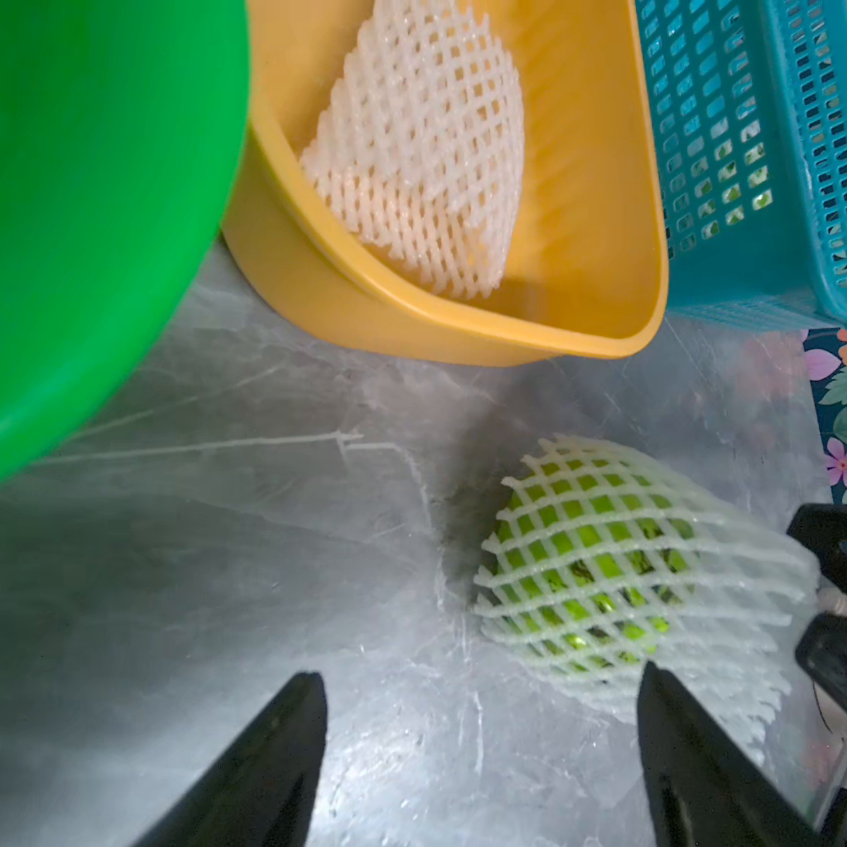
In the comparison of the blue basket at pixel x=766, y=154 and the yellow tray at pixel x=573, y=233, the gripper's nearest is the yellow tray.
